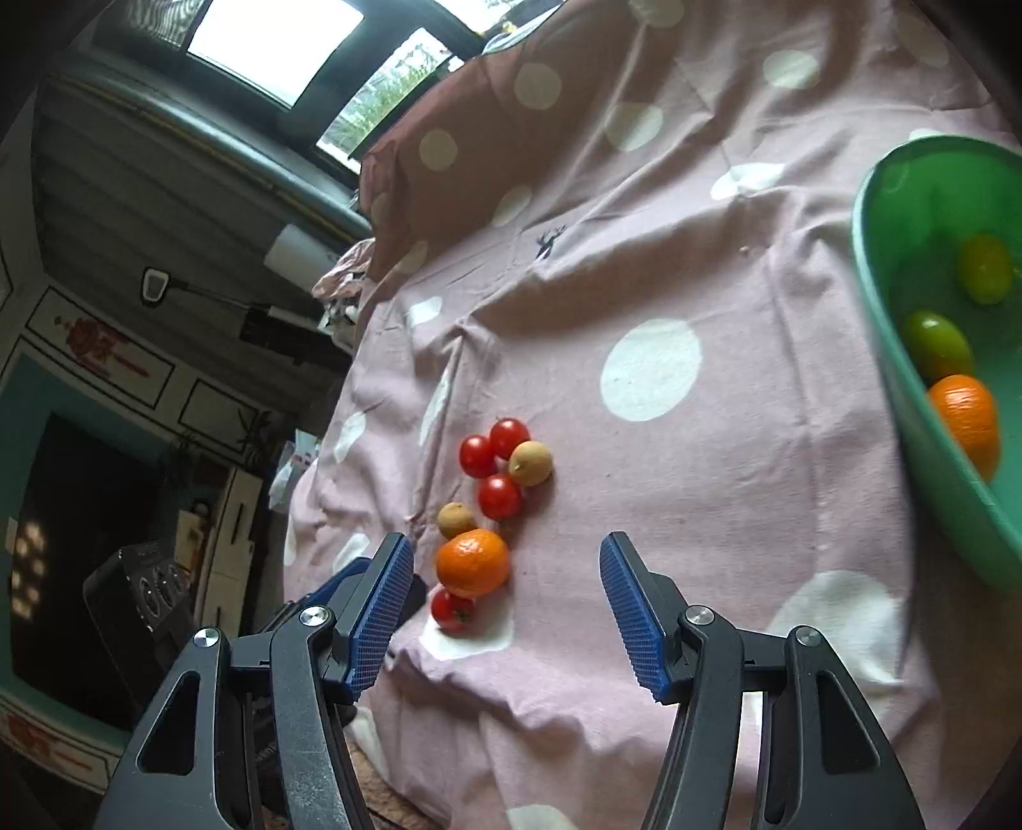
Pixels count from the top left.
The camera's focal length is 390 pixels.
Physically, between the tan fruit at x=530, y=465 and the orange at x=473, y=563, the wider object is the orange.
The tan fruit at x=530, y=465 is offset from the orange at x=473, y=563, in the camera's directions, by 3.1 cm to the right, 5.2 cm up and 2.2 cm forward.
